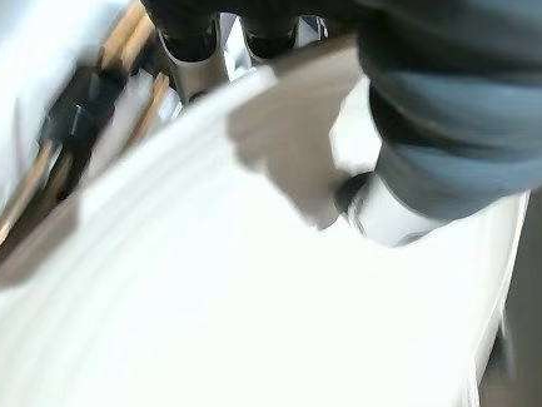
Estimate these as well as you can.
Query: does point (204, 10) exceed 28 cm in distance from the camera
Yes or no?
Result: no
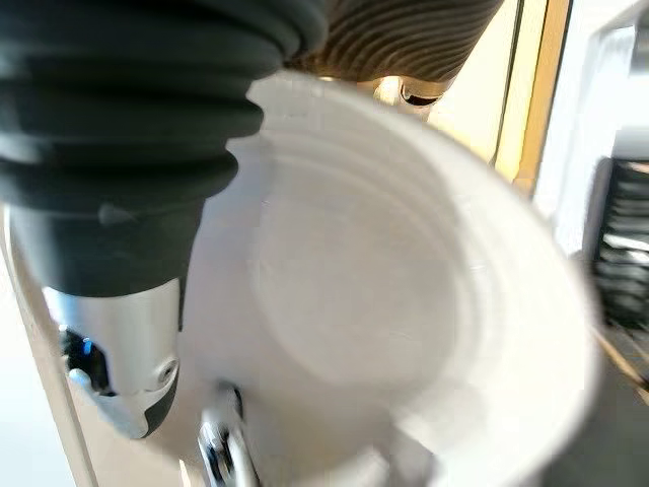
Query: does point (105, 68) exceed 5.9 cm in distance from the camera
Yes or no?
Result: yes
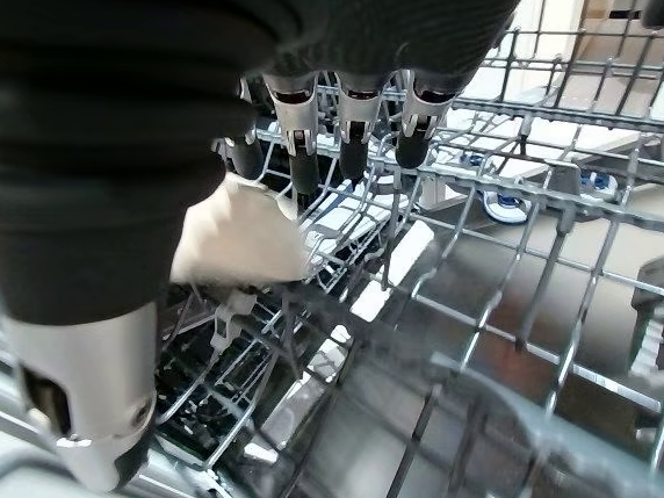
Query: does point (57, 317) exceed 3 cm in distance from the camera
Yes or no?
Result: yes
